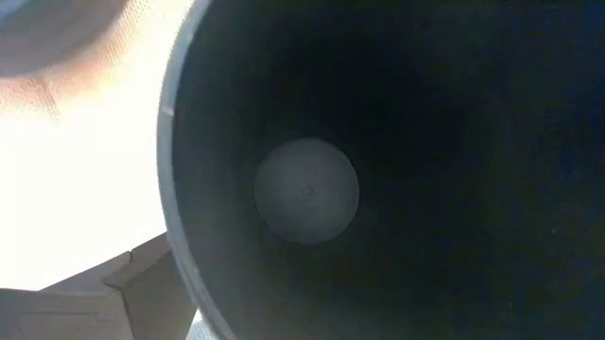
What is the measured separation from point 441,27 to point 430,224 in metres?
0.06

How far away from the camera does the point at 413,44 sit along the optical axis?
0.240 ft

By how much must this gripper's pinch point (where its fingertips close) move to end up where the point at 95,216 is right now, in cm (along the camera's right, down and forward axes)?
(-11.1, 0.3, 4.1)

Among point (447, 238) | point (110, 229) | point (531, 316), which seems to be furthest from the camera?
point (110, 229)

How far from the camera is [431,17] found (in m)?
0.06

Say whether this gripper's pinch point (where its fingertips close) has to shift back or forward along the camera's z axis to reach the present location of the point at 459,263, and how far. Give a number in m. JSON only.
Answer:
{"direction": "back", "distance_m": 0.029}

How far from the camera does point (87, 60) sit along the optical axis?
15.6 cm

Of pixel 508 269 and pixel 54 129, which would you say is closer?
pixel 508 269

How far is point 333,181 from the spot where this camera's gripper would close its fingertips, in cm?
4.9

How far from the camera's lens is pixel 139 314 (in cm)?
6.5

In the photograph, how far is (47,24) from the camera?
0.323 feet

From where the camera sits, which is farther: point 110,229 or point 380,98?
point 110,229

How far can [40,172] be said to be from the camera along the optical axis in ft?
0.48

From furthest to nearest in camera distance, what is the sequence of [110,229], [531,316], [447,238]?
[110,229], [447,238], [531,316]

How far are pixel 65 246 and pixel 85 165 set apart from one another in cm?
4.0

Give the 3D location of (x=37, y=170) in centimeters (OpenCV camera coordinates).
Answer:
(-12.8, -0.1, 14.8)

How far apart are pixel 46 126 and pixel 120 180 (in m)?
0.04

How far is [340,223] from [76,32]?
0.14 m

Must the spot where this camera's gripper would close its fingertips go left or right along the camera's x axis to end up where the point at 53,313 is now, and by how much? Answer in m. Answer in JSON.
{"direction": "left", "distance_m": 0.047}

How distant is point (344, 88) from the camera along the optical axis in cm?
9.7

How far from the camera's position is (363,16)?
0.07m

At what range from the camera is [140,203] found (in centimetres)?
15.4

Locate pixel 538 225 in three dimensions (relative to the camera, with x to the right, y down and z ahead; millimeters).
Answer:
(54, 12, 68)

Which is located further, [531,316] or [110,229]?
[110,229]

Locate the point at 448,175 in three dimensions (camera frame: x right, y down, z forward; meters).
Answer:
(0.046, 0.001, 0.094)

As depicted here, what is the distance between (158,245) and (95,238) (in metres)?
0.10
